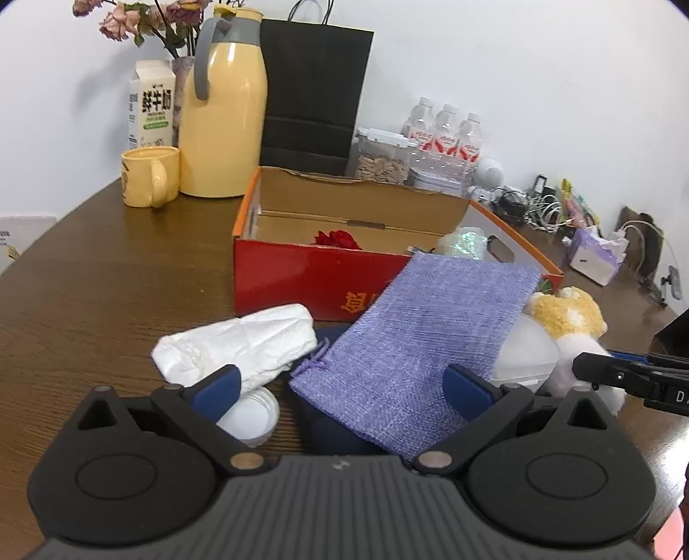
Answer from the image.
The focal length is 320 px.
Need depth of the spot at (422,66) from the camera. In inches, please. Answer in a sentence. The distance between the lens and the spot at (422,66) is 23.0 in.
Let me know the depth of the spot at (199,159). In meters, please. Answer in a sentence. From the viewpoint of this photo, the spot at (199,159) is 0.422 m away.
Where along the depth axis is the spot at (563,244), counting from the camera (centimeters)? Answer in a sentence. The distance from the camera to the spot at (563,244) is 67.6 cm.
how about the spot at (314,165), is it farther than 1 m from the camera Nope.
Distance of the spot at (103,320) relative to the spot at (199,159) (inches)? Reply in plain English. Straight-line distance, the spot at (199,159) to the spot at (103,320): 12.0 in.
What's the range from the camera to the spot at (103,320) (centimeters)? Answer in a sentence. Relative to the camera, the spot at (103,320) sits at a depth of 21.2 cm.
